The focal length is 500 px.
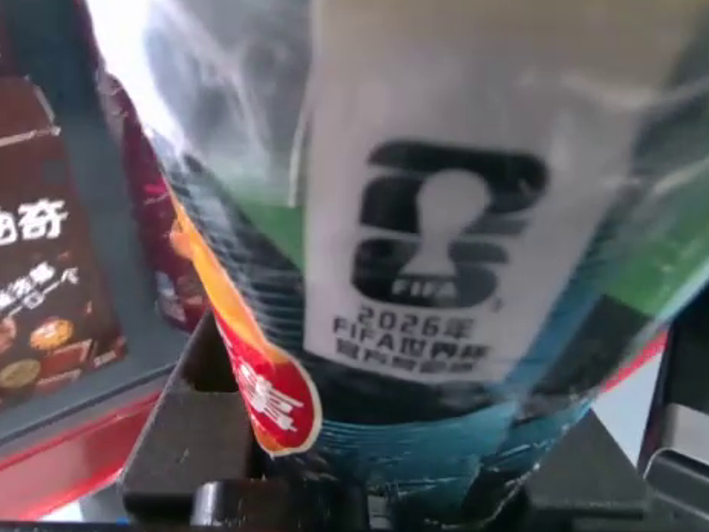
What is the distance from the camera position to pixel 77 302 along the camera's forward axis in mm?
220

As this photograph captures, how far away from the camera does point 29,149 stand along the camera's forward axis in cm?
16.5

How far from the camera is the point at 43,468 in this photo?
0.231 metres

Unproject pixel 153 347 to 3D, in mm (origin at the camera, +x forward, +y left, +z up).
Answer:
(272, 113, -46)

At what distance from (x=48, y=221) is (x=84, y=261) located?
0.092 ft

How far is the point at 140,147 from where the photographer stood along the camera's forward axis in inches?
8.04

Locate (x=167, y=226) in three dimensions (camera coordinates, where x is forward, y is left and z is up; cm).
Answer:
(22.9, 8.8, 1.9)

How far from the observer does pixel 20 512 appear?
0.235m

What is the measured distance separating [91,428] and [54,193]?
0.126 meters

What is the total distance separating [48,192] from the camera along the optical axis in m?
0.178

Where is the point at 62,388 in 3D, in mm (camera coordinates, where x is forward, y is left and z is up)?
(244, 151, -63)

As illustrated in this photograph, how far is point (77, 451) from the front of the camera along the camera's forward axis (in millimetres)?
239

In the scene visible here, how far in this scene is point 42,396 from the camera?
24.0 centimetres

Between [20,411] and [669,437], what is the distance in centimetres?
48.0

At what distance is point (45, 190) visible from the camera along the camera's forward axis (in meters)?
0.177
